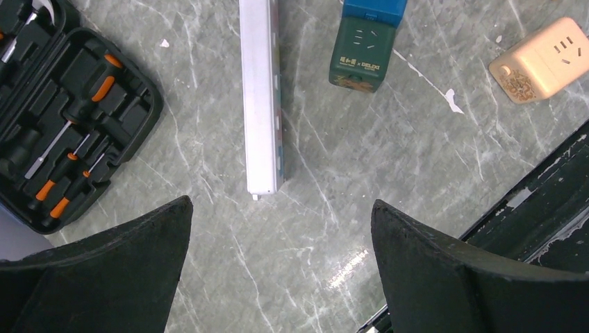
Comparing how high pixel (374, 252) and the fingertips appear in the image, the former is lower.
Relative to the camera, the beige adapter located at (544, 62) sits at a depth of 28.1cm.
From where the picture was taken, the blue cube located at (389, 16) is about 28.7cm away.
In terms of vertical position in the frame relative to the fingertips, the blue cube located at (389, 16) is further up.
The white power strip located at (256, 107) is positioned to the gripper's left.
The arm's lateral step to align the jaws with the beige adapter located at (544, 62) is 24.2cm to the right.
